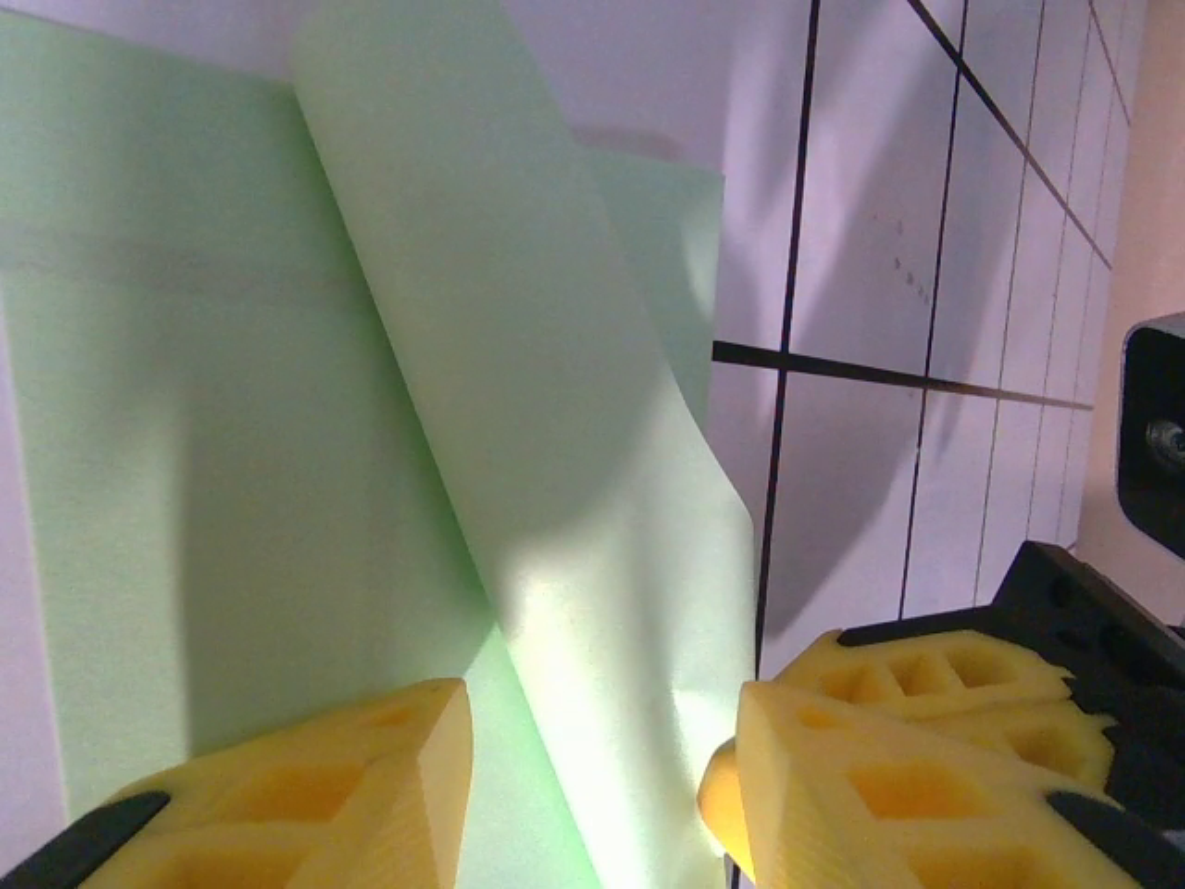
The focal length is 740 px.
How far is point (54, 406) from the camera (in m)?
0.062
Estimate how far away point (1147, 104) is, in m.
0.545
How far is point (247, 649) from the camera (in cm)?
7.8
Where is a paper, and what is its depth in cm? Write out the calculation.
Position in the image: (252, 556)
Edge pixels: (37, 551), (411, 406)
Size in the image = sqrt((411 - 37)^2 + (551 - 406)^2) = 401 px
Physical size ≈ 4.0 cm
Distance from the camera = focal length * physical size / size in the image = 740 * 4.0 / 401 = 7.4 cm
